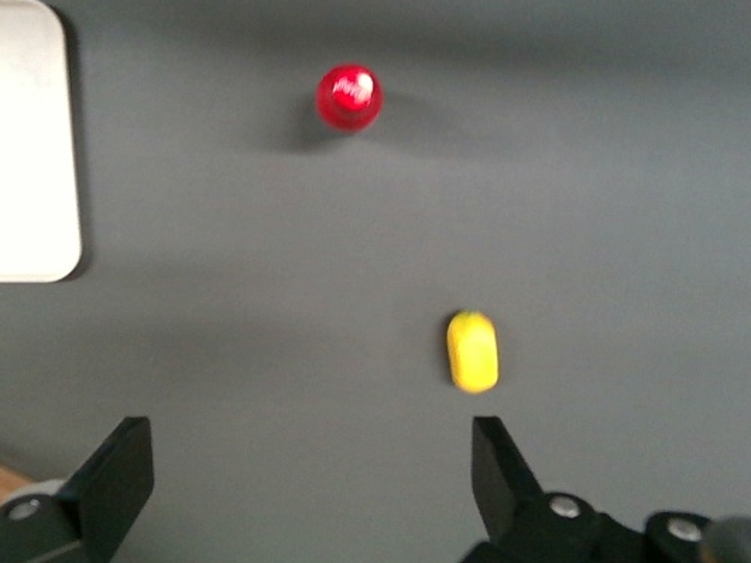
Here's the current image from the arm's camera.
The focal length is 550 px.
What planar move lines the claw up with the red disc at (346, 99), no forward motion? 1.3 cm to the right, 11.9 cm up
What's the distance from my viewpoint to the red disc at (346, 99)? 36.0 cm
